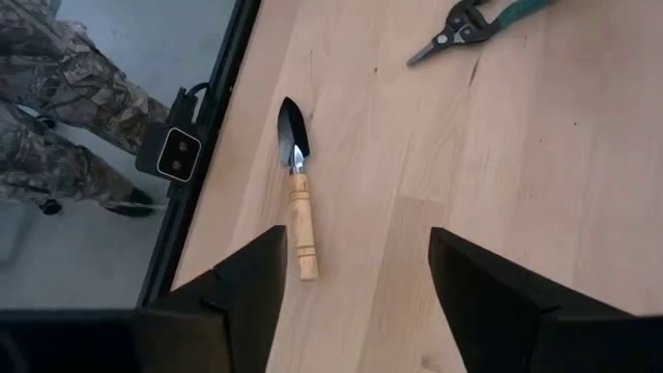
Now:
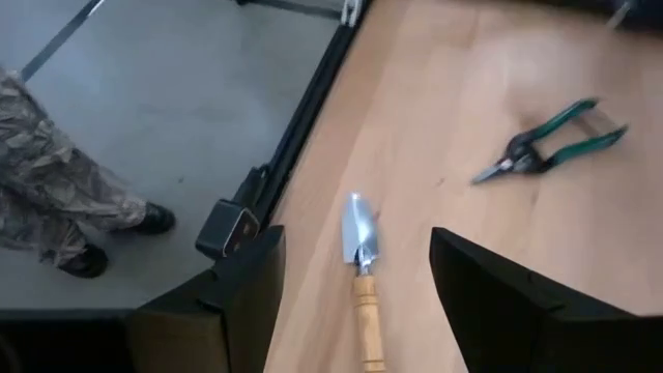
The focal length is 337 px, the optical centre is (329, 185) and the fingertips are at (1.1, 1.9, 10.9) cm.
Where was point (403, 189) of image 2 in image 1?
[336, 84]
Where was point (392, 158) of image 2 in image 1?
[325, 53]
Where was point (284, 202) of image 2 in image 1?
[226, 117]
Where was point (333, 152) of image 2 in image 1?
[268, 58]
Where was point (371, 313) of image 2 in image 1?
[301, 207]
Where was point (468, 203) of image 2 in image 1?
[404, 88]
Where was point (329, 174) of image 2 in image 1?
[266, 82]
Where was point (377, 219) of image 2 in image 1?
[310, 121]
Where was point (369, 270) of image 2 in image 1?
[301, 170]
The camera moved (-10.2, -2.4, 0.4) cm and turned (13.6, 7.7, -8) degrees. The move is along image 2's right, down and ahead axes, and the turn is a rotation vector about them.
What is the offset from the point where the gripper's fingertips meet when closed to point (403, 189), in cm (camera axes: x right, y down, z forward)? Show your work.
In image 1: (336, 84)
Lens distortion: small
With the camera's turn undone = (336, 84) rotated by (-13.6, -7.7, 8) degrees = (299, 165)
Parallax in x = 299 − 403 = -104 px
Pixels from centre = 299 − 329 = -30 px
Depth = (focal length × move right − pixels from centre × move ahead) ÷ parallax = (337 × (-10.2) − (-30) × 0.4) ÷ (-104) = (-3437.4 − (-12)) ÷ (-104) = -3425.4 ÷ (-104) = 32.9 cm
Right of the camera = (x − centre x) × depth ÷ focal length = (403 − 329) × 32.9 ÷ 337 = 7.2 cm
Down from the camera = (y − centre y) × depth ÷ focal length = (189 − 185) × 32.9 ÷ 337 = 0.4 cm
Offset = (right, down, depth) − fingertips = (7.2, 0.4, 32.9) − (1.1, 1.9, 10.9) = (6.1, -1.5, 22.0) cm
Is that point where the fingertips would close? no
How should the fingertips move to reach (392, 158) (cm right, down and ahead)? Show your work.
In image 1: (325, 53)
Lens distortion: small
With the camera's turn undone = (325, 53) rotated by (-13.6, -7.7, 8) degrees = (293, 136)
Parallax in x = 293 − 392 = -99 px
Pixels from centre = 293 − 329 = -36 px
Depth = (focal length × move right − pixels from centre × move ahead) ÷ parallax = (337 × (-10.2) − (-36) × 0.4) ÷ (-99) = (-3437.4 − (-14.4)) ÷ (-99) = -3423 ÷ (-99) = 34.6 cm
Right of the camera = (x − centre x) × depth ÷ focal length = (392 − 329) × 34.6 ÷ 337 = 6.5 cm
Down from the camera = (y − centre y) × depth ÷ focal length = (158 − 185) × 34.6 ÷ 337 = -2.8 cm
Offset = (right, down, depth) − fingertips = (6.5, -2.8, 34.6) − (1.1, 1.9, 10.9) = (5.4, -4.7, 23.7) cm
Is that point where the fingertips would close? no
